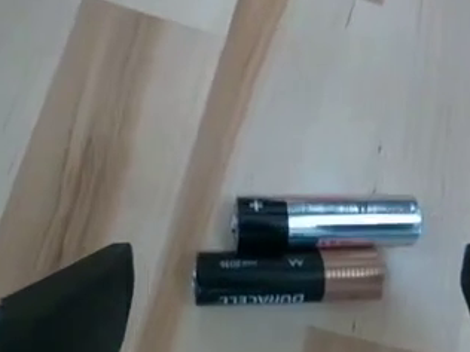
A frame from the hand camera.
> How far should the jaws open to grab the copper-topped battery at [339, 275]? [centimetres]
1.2 centimetres.
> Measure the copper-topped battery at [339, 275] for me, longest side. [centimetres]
5.0 centimetres.
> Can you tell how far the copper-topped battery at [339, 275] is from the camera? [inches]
5.0 inches.
